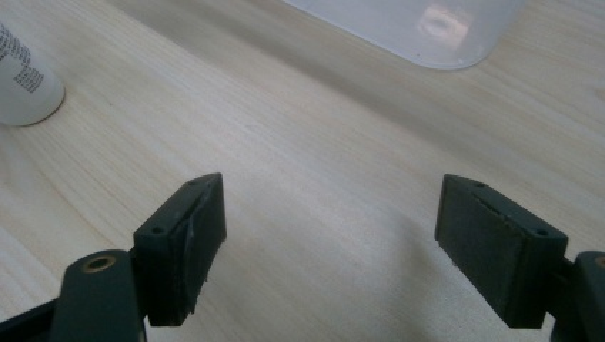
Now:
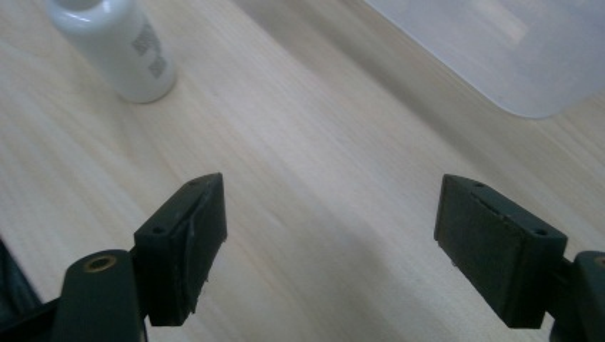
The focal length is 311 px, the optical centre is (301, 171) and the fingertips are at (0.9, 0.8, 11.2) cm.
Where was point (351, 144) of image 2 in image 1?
[262, 128]
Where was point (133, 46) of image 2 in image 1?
out of view
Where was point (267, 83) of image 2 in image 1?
[166, 84]
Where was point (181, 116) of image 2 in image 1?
[71, 131]
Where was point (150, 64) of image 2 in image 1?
[16, 75]
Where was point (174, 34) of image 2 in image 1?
[66, 54]
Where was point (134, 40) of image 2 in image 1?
out of view
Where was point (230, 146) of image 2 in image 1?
[126, 153]
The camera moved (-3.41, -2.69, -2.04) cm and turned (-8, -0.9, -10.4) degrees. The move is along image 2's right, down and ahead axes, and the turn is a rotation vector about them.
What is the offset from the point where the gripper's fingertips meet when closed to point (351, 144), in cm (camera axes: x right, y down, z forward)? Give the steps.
Same point in image 1: (262, 128)
Lens distortion: small
Corrected for the turn = (262, 128) rotated by (8, 0.9, 10.4) degrees = (278, 77)
Parallax in x = 278 - 351 = -73 px
Pixels from centre = 278 - 301 = -23 px
Depth = (focal length * move right - pixels from centre * move ahead) / parallax = (311 * (-3.41) - (-23) * (-2.04)) / (-73) = (-1060.51 - 46.92) / (-73) = -1107.43 / (-73) = 15.2 cm
Right of the camera = (x - centre x) * depth / focal length = (351 - 301) * 15.2 / 311 = 2.4 cm
Down from the camera = (y - centre y) * depth / focal length = (144 - 171) * 15.2 / 311 = -1.3 cm
From the fingertips = (right, down, depth) - fingertips = (2.4, -1.3, 15.2) - (0.9, 0.8, 11.2) = (1.5, -2.1, 4.0) cm
Would closing now pinch that exact spot? no
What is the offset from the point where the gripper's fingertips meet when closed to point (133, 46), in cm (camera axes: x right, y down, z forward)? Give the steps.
Same point in image 1: out of view, so can't triangulate
Estimated depth: about 12.4 cm
Right of the camera: about -6.8 cm
Down from the camera: about -5.1 cm
From the fingertips = (right, down, depth) - fingertips = (-6.8, -5.1, 12.4) - (0.9, 0.8, 11.2) = (-7.7, -5.9, 1.2) cm
Would closing now pinch that exact spot? no
